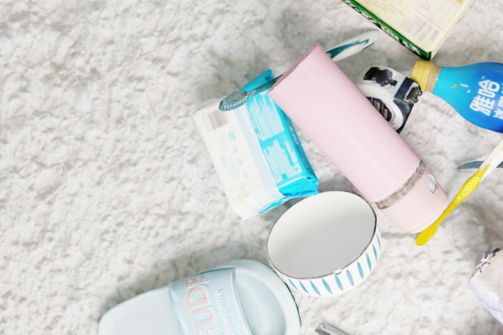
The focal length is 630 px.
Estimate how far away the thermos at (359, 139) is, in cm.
61.4
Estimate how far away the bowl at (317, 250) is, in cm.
65.0
